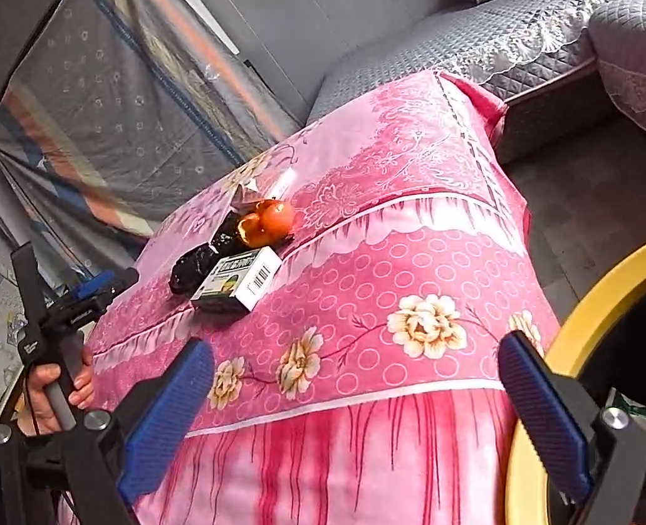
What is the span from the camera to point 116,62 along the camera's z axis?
1.347 metres

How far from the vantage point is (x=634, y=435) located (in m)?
0.056

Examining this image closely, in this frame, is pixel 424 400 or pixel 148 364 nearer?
pixel 424 400

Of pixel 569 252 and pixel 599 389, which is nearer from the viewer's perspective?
pixel 599 389

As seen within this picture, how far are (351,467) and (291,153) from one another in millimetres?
529

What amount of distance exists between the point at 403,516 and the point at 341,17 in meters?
1.998

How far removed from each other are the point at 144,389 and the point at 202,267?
38.1 centimetres

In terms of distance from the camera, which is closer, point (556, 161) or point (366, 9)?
point (556, 161)

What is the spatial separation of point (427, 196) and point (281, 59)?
1810 millimetres

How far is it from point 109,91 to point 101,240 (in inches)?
35.32

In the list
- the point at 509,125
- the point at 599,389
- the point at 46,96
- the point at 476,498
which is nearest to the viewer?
the point at 476,498

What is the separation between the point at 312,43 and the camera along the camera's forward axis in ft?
5.696

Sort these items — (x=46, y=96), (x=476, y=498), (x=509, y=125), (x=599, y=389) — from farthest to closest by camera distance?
(x=46, y=96) > (x=509, y=125) > (x=599, y=389) > (x=476, y=498)

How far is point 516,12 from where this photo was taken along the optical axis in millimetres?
931

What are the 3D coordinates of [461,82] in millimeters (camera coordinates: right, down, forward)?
(247, -324, 608)

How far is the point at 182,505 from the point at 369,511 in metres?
0.151

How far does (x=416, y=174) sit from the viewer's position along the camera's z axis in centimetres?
35.2

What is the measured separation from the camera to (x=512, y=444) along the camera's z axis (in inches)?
6.91

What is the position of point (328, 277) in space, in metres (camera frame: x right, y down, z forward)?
(0.004, 0.012, 0.308)

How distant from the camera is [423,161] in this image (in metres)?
0.366

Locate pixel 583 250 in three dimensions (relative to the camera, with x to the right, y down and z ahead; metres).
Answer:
(0.621, -0.018, 0.770)

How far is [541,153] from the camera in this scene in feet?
3.474

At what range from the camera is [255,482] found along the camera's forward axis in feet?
0.671
